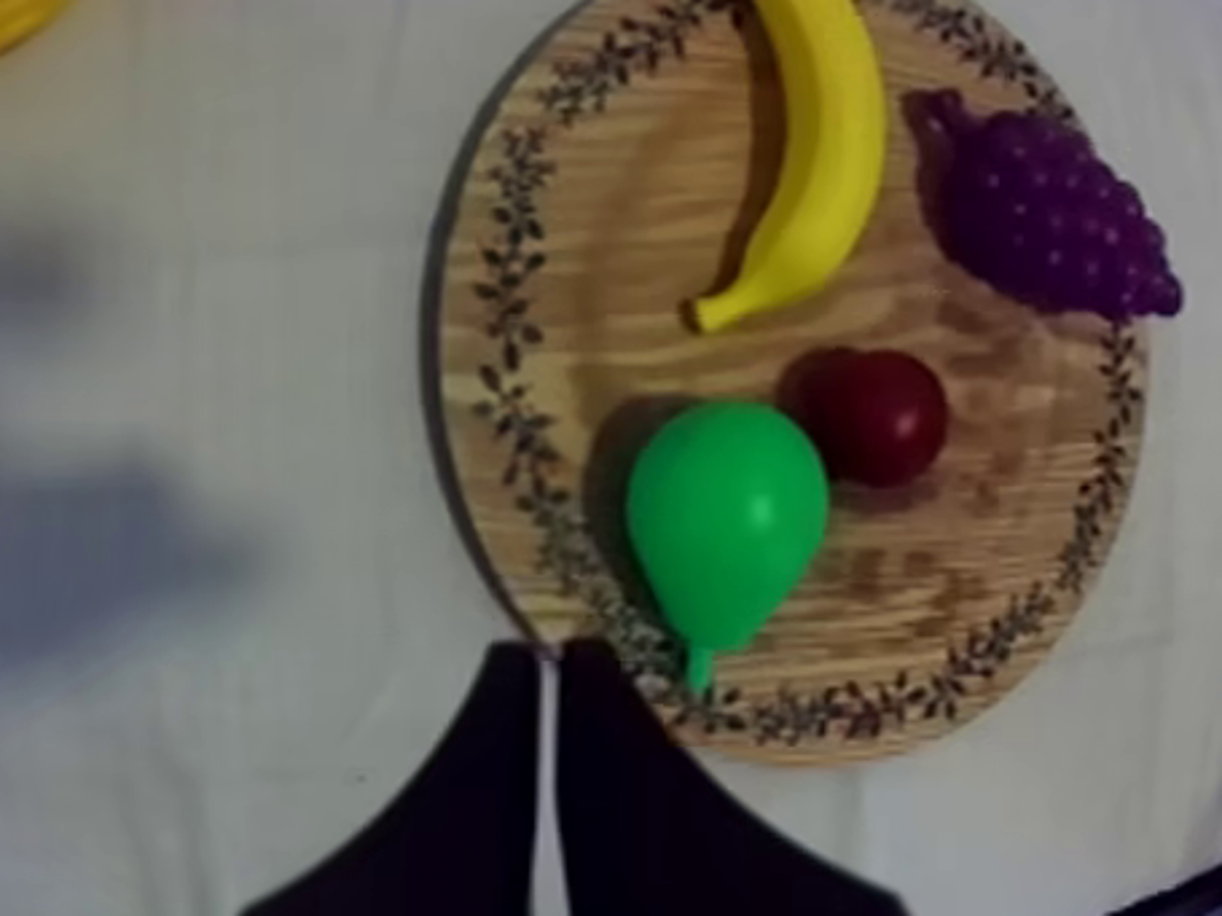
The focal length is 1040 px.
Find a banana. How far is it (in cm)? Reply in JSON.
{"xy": [831, 170], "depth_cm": 35.3}
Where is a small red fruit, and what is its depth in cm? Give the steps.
Position in the image: (868, 401)
Opposite edges: (868, 353), (868, 484)
Size in the image = 484 - 353 = 131 px
True size ~ 4.8 cm
Depth = focal length * true size / size in the image = 1040 * 4.8 / 131 = 38.1 cm
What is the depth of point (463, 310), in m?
0.350
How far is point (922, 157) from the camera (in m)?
0.399
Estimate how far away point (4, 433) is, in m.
0.315
